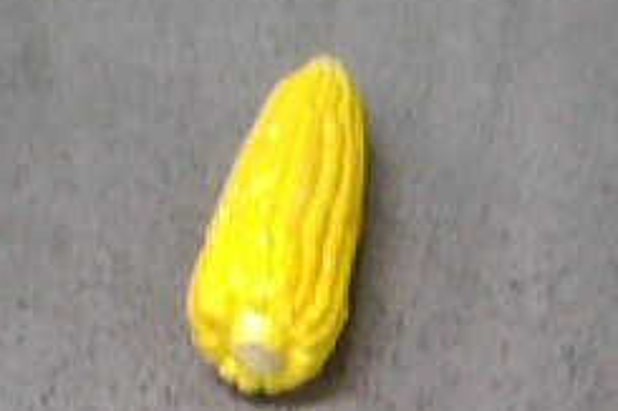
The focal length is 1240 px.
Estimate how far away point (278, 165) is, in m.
0.426
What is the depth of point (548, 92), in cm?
54.1
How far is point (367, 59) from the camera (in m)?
0.564
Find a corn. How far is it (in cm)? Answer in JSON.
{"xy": [266, 303], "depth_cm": 38.0}
